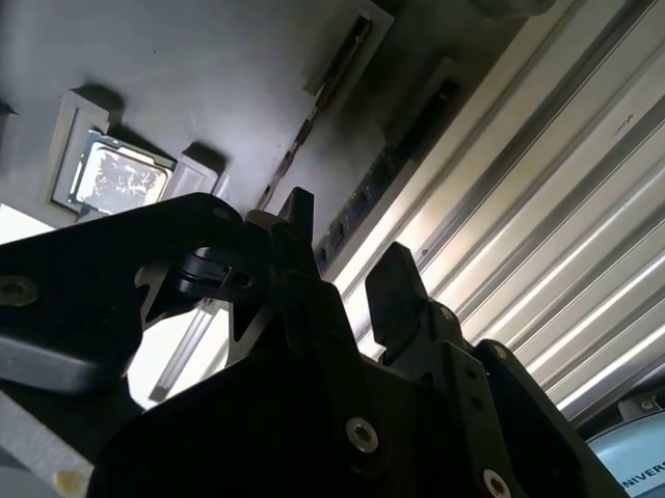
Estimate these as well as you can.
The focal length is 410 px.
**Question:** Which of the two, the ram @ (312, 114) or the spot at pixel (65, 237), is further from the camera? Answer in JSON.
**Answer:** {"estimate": "ram @ (312, 114)"}

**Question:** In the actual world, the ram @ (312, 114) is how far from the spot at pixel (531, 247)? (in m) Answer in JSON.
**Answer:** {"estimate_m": 0.127}

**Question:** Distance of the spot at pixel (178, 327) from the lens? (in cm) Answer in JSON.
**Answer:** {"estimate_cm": 23.5}

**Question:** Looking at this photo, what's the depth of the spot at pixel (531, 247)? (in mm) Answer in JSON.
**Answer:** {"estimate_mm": 206}

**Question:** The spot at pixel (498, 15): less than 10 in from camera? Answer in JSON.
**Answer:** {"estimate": true}

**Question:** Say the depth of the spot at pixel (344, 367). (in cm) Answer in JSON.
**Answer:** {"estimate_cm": 7.3}

